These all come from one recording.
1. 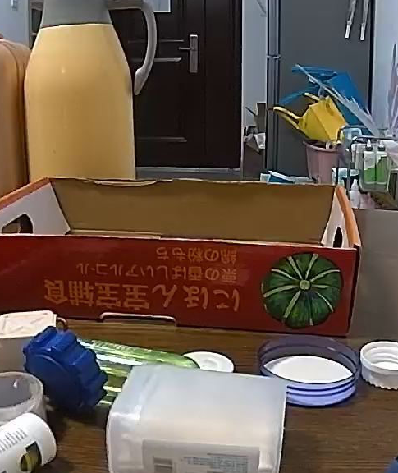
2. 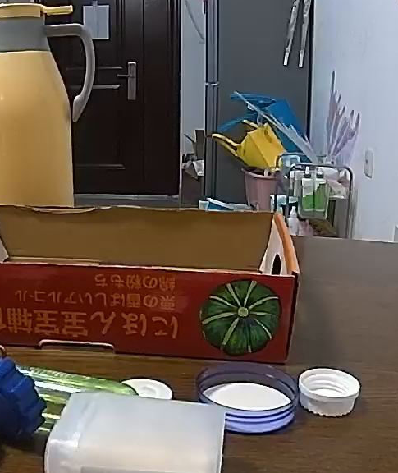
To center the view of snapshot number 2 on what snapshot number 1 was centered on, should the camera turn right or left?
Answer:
left
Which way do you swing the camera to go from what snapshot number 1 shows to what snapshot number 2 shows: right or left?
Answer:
right
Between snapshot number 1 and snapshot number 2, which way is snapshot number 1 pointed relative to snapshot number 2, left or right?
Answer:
left
